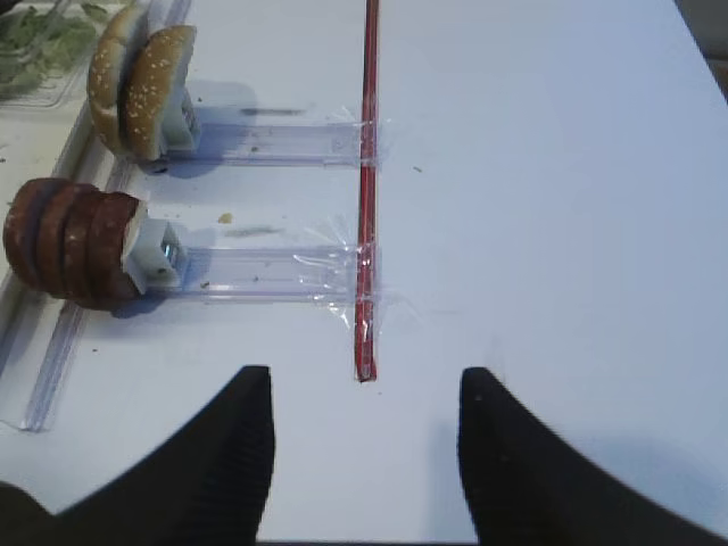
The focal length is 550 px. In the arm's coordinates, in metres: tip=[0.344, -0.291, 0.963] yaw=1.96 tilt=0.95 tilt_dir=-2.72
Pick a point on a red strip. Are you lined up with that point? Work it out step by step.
Red strip: pixel (367, 193)
Going straight down, the gripper lands at: (377, 501)
Gap right in the picture ≈ -0.005 m
Gap up in the picture ≈ 0.188 m
Picture right, in the arm's axes = (cos(yaw), sin(yaw)) = (cos(1.96), sin(1.96)) = (-0.379, 0.925)
Picture up, in the arm's axes = (-sin(yaw), cos(yaw)) = (-0.925, -0.379)
Move = gap right × picture right + gap up × picture up = -0.005 × (-0.379, 0.925) + 0.188 × (-0.925, -0.379) = (-0.172, -0.076) m
Target = tip + move = (0.344, -0.291) + (-0.172, -0.076) = (0.172, -0.367) m
Length of the move = √((-0.172)² + (-0.076)²) = 0.188 m
Lined up (within 0.02 m)? 0.188 ≥ 0.02, so no
